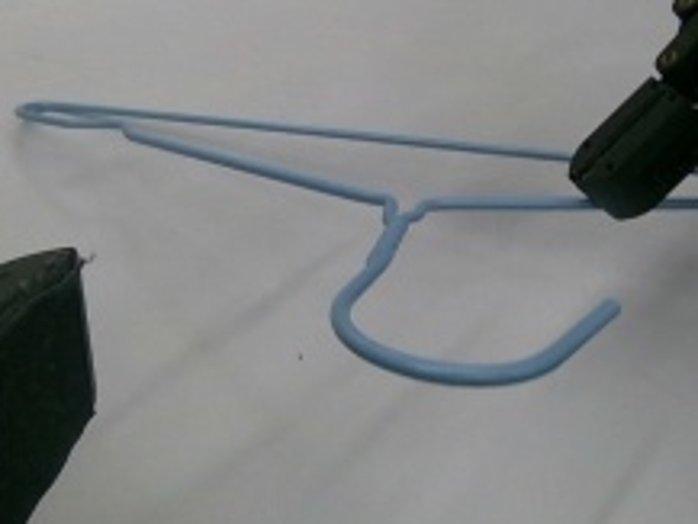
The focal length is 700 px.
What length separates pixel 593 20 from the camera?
1.467 ft

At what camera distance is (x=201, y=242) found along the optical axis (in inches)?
11.36

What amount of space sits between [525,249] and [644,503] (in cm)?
11.3

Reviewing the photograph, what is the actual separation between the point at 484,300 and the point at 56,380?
0.218 metres

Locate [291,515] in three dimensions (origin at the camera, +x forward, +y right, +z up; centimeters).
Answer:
(21.6, -1.8, -7.7)

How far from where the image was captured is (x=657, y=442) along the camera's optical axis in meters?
0.244

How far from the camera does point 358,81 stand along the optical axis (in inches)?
14.88

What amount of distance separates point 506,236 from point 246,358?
12.8 cm

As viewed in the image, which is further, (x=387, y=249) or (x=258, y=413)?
(x=387, y=249)

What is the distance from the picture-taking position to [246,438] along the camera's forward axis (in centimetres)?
23.2

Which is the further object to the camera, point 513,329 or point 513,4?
point 513,4

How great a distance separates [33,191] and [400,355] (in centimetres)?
17.3

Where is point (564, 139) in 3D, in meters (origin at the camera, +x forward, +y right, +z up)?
(0.357, 0.111, 0.063)

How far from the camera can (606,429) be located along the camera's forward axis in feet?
0.806

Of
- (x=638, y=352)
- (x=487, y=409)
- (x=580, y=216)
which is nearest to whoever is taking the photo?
(x=487, y=409)

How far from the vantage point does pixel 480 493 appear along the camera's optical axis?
22.6 centimetres

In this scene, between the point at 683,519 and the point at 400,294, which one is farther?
the point at 400,294

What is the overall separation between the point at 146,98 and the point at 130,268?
11.6 centimetres

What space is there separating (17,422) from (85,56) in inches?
13.43

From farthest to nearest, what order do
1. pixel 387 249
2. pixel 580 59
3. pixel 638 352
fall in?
pixel 580 59
pixel 387 249
pixel 638 352

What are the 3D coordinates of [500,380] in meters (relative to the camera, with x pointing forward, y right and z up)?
(0.255, 0.055, -0.043)

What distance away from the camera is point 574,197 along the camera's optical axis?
32.1cm

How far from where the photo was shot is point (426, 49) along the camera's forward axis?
406 millimetres
